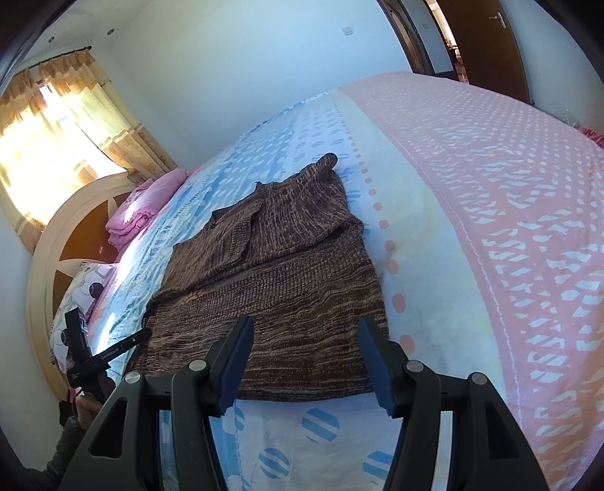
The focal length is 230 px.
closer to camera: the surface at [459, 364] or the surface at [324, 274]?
surface at [459, 364]
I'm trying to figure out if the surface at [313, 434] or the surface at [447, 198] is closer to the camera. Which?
surface at [313, 434]
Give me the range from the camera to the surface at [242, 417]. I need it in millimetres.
163
